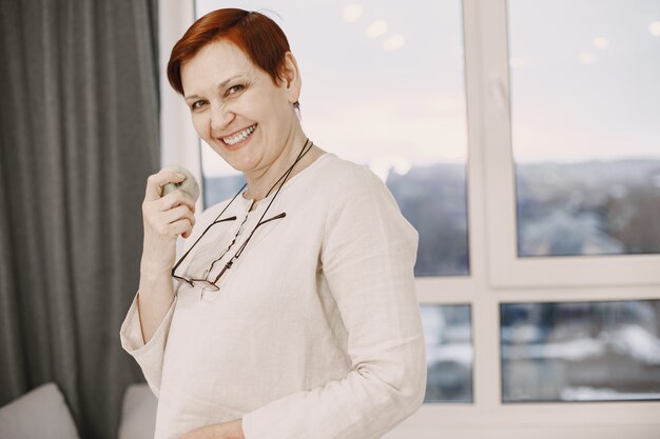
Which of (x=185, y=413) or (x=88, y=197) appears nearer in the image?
(x=185, y=413)

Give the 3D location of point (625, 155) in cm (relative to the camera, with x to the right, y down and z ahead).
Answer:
(102, -22, 221)

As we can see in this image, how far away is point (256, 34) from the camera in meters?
1.04

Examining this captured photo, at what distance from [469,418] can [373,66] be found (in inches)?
50.4

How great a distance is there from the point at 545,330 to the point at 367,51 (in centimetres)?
117

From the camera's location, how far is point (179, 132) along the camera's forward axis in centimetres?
237

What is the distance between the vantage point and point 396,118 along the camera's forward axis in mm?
2277

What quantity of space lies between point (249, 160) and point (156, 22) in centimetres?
133

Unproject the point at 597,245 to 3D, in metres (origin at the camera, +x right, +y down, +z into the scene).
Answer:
(0.93, 0.09, 2.22)

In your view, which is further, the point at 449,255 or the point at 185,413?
the point at 449,255

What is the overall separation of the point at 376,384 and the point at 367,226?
22 centimetres

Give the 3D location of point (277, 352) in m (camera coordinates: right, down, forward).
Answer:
(-0.08, 0.20, 0.96)

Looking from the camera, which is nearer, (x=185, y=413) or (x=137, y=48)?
(x=185, y=413)

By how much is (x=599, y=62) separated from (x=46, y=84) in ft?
6.22

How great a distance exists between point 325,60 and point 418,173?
1.72ft

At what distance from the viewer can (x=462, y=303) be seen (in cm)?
225

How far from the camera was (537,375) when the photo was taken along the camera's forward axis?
2.27 meters

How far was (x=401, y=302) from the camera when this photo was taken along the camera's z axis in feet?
2.92

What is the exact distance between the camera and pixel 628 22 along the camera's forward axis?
2.19 meters

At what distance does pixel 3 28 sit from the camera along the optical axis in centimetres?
221

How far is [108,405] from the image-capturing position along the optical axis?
2.26m
